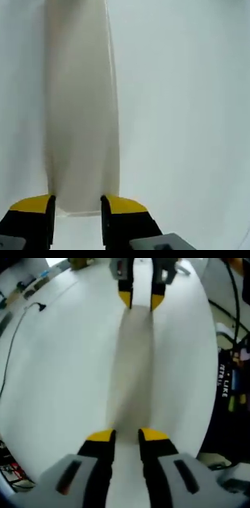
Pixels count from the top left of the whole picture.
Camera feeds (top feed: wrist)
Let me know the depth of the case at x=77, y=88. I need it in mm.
122
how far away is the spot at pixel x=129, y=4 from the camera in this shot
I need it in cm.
16.0
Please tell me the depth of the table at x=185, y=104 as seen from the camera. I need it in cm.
17.6
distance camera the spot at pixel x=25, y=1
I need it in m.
0.127
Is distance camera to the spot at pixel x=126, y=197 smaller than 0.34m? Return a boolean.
true
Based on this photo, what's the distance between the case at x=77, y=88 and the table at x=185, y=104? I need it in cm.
11.6
